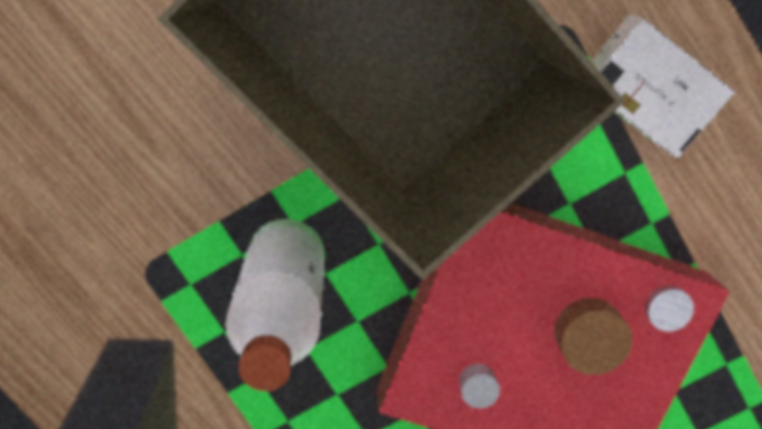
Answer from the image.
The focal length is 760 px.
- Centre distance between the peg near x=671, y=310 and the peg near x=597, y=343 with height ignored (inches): 2.5
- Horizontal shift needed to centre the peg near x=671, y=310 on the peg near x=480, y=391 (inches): 6.2
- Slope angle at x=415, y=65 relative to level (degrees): 0
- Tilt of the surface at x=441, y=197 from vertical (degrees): 0
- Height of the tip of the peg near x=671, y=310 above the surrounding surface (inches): 0.3
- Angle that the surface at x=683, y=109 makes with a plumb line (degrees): 90
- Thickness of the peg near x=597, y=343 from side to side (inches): 2.1
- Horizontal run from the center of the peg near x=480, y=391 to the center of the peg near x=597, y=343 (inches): 3.8
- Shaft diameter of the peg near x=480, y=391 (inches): 1.1
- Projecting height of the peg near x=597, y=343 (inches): 0.9
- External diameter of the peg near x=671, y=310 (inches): 1.3
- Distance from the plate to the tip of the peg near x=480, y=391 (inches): 0.6
